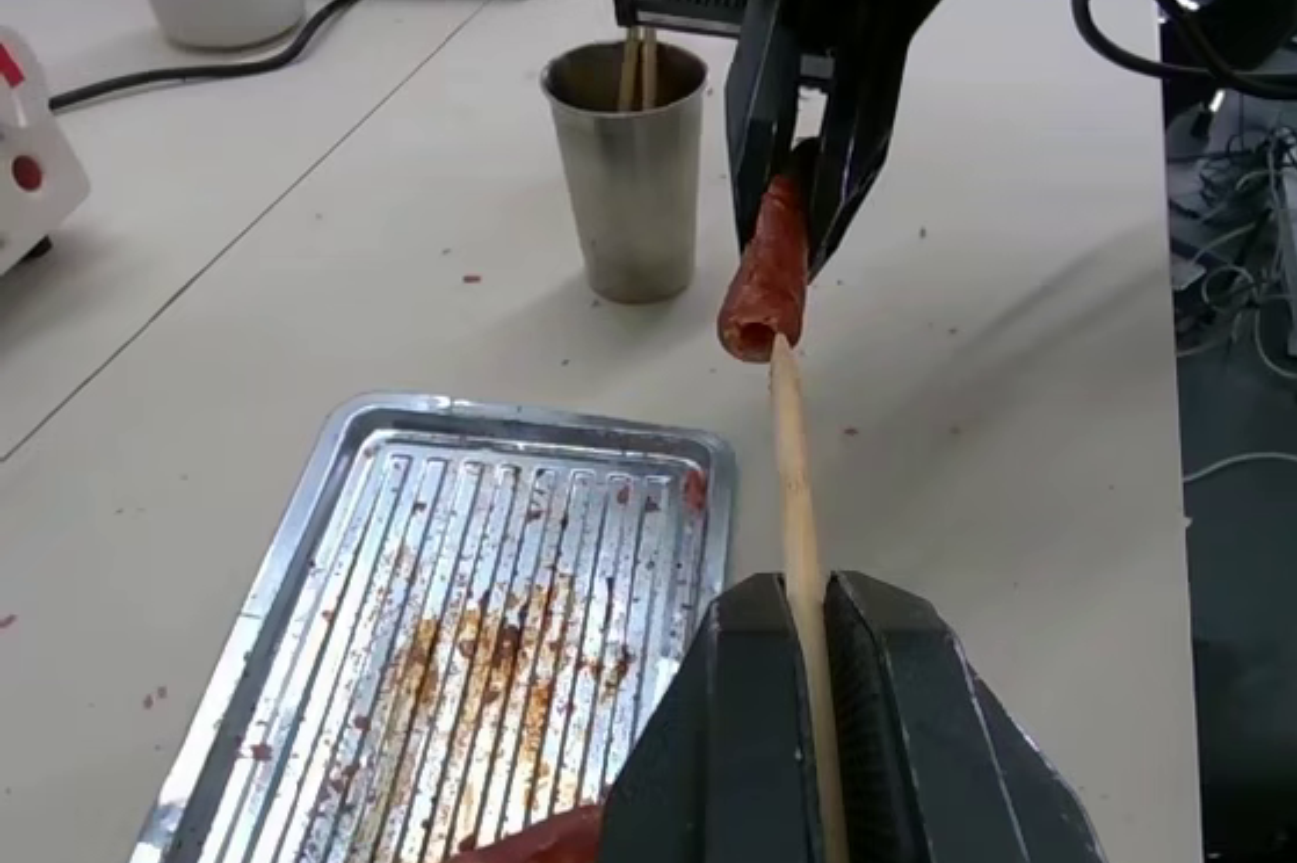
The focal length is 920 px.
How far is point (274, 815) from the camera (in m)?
0.238
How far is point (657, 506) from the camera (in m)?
0.305
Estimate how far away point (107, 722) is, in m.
0.257
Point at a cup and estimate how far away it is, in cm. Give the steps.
Position in the image: (622, 163)
Edges: (615, 43), (676, 295)
Size in pixels = √((676 − 615)² + (295 − 43)²) = 259 px
Actual size ≈ 9.6 cm
Distance from the camera = focal length × actual size / size in pixels = 920 × 9.6 / 259 = 34.1 cm
